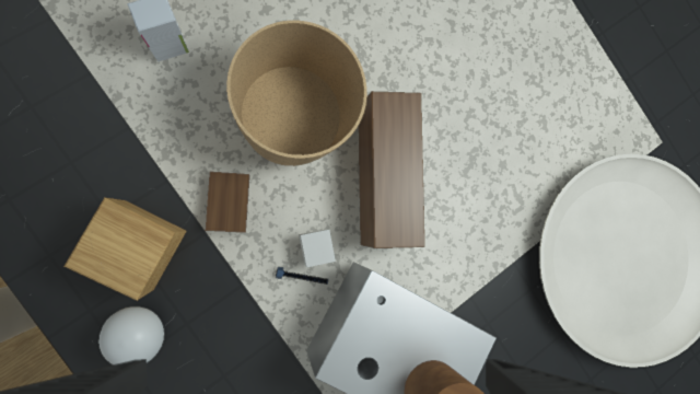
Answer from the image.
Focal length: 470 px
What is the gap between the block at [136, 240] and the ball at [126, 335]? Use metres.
Around 0.01 m
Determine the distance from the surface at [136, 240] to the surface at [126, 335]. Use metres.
Around 0.06 m
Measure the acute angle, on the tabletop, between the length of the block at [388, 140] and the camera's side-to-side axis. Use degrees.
Around 89°
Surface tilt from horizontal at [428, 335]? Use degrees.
Around 0°
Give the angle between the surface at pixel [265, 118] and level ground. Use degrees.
Around 0°
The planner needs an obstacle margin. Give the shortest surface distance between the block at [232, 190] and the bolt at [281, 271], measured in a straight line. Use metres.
Around 0.03 m
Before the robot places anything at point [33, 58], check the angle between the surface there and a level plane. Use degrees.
Around 0°
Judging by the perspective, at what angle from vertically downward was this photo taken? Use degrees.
Around 11°
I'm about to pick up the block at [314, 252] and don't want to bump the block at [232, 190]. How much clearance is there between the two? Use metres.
Around 0.04 m
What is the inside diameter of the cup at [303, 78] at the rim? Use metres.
Around 0.08 m
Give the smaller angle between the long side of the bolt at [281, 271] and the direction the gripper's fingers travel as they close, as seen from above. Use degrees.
Around 12°
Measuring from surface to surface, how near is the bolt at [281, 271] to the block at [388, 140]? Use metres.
Around 0.04 m
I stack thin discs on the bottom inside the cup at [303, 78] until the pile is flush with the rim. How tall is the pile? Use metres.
Around 0.07 m
